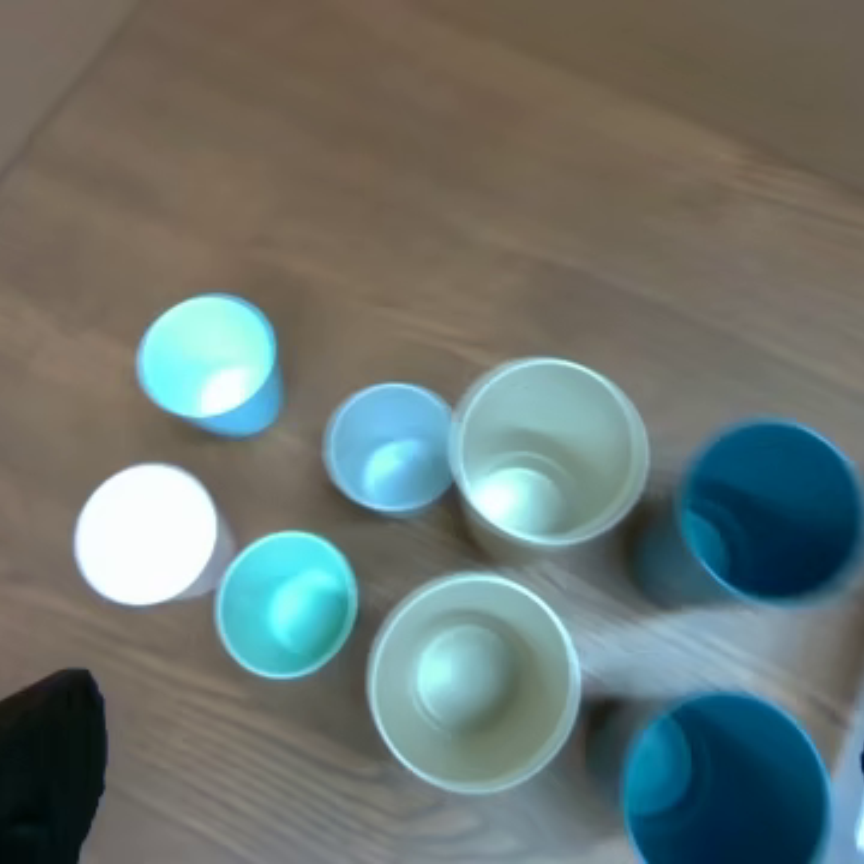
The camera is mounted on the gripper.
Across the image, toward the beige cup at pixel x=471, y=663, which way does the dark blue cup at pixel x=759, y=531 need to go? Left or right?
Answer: Left
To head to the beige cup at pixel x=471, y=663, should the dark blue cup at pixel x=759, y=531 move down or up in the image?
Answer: Down
